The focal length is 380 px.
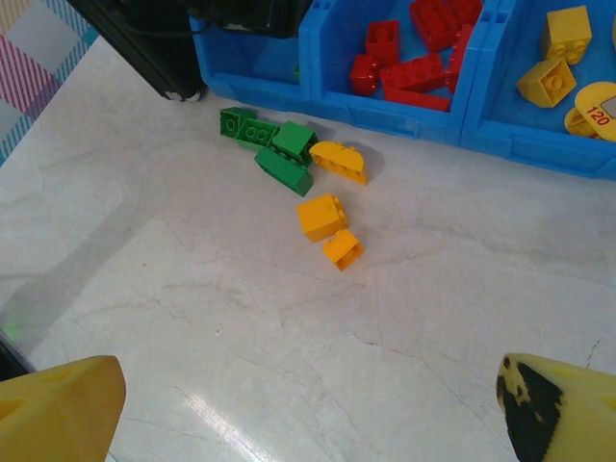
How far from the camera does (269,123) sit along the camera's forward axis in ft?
1.448

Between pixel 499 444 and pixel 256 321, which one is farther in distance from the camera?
pixel 256 321

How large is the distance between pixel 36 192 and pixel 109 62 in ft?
0.799

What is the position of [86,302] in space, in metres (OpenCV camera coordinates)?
(-0.271, 0.088, 0.467)

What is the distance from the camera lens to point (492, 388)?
30.6 centimetres

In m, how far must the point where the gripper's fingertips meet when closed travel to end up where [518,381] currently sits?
0.048

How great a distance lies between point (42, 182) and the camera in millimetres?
572

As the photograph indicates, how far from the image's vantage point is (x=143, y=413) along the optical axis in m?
0.394

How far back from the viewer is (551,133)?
305 millimetres

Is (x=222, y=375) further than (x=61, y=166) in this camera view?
No

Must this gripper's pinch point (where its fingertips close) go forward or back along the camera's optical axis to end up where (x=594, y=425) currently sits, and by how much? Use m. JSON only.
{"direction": "back", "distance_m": 0.030}

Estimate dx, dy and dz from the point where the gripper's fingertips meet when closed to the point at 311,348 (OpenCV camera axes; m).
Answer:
(0.006, 0.077, 0.270)

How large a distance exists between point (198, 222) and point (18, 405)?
1.299 ft

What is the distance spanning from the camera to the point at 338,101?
381 millimetres

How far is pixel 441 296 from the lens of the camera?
1.122 ft

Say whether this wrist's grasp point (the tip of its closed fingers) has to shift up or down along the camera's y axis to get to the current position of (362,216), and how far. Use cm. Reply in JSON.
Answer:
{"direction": "up", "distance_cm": 5.2}

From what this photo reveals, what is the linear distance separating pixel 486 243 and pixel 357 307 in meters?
0.133

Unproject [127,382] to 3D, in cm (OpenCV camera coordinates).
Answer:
(-19.3, 16.5, 41.2)

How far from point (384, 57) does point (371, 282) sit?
24.7 centimetres

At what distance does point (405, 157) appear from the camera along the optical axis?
39.8 cm

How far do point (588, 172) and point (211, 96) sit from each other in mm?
442

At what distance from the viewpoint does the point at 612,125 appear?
311mm

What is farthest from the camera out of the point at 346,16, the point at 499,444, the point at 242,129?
the point at 242,129

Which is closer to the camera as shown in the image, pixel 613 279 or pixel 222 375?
pixel 613 279

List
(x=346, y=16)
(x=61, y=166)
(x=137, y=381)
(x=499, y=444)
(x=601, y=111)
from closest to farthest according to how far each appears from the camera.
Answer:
1. (x=499, y=444)
2. (x=601, y=111)
3. (x=346, y=16)
4. (x=137, y=381)
5. (x=61, y=166)

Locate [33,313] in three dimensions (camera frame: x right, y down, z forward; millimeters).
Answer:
(-353, 106, 489)

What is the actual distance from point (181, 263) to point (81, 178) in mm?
239
